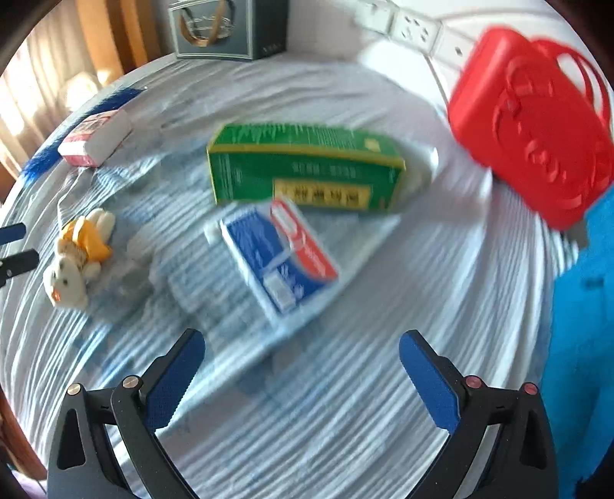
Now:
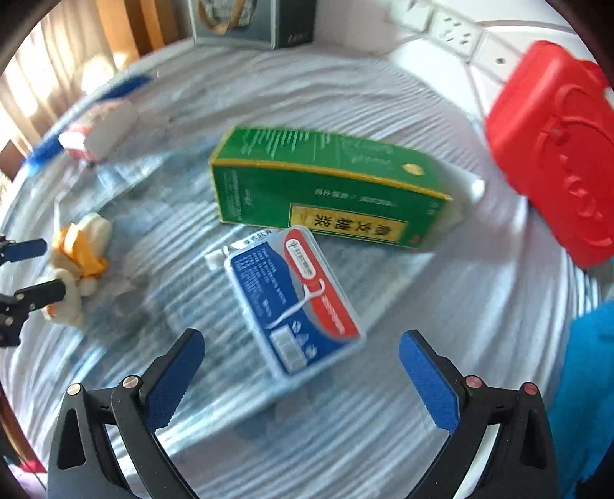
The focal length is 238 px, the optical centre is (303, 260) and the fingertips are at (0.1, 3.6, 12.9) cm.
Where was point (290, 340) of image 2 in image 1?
[281, 285]
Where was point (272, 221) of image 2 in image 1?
[259, 195]
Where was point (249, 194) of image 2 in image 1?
[239, 174]
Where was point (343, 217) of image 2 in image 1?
[317, 187]
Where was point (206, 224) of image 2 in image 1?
[202, 207]
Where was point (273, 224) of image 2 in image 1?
[260, 197]
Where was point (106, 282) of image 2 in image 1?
[111, 265]
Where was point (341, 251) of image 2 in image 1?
[319, 218]
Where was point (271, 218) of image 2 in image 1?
[258, 193]
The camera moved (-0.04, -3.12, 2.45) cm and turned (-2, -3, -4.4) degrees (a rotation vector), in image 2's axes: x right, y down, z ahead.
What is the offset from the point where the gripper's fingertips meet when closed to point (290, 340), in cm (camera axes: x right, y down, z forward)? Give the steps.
Same point in image 1: (281, 285)
Lens distortion: small
Corrected for the turn = (281, 285) rotated by (2, 3, 4.4) degrees = (292, 275)
Parallax in y = 275 - 340 = -65 px
Pixels from centre = 275 - 260 = 15 px
Depth = (focal length · move down - pixels from centre · move ahead) / parallax = (238 · (-3.12) - 15 · 2.45) / (-65) = (-742.56 - 36.75) / (-65) = -779.31 / (-65) = 12.0 cm
Right of the camera ≈ -0.7 cm
Down from the camera ≈ 4.2 cm
From the fingertips = (right, down, depth) - fingertips = (-0.7, 4.2, 12.0) - (0.1, 3.6, 12.9) = (-0.8, 0.6, -0.9) cm
Between the fingers? yes
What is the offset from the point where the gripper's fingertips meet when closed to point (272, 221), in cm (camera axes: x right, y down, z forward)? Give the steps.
Same point in image 1: (259, 195)
Lens distortion: small
Corrected for the turn = (259, 195) rotated by (2, 3, 4.4) degrees = (277, 184)
Parallax in y = 184 - 221 = -37 px
Pixels from centre = 184 - 260 = -76 px
Depth = (focal length · move down - pixels from centre · move ahead) / parallax = (238 · (-3.12) - (-76) · 2.45) / (-37) = (-742.56 - (-186.2)) / (-37) = -556.36 / (-37) = 15.0 cm
Right of the camera = (x - centre x) · depth / focal length = (272 - 303) · 15.0 / 238 = -2.0 cm
Down from the camera = (y - centre y) · depth / focal length = (221 - 260) · 15.0 / 238 = -2.5 cm
From the fingertips = (right, down, depth) - fingertips = (-2.0, -2.5, 15.0) - (0.1, 3.6, 12.9) = (-2.1, -6.1, 2.1) cm
Between the fingers? no
